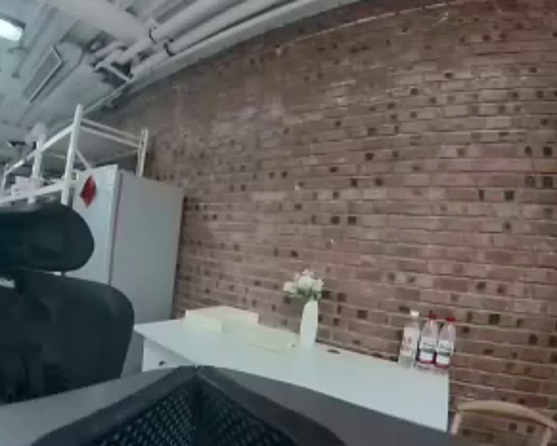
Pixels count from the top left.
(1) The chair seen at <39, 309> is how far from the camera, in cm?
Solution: About 42.3 cm.
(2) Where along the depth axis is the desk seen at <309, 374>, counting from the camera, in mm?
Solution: About 1015 mm.
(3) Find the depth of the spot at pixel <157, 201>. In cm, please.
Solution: About 165.7 cm.
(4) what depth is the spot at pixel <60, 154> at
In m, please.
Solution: About 2.255 m.
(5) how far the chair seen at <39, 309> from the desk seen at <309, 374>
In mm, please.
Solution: About 914 mm.
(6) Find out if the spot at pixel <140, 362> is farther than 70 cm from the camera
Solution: Yes.
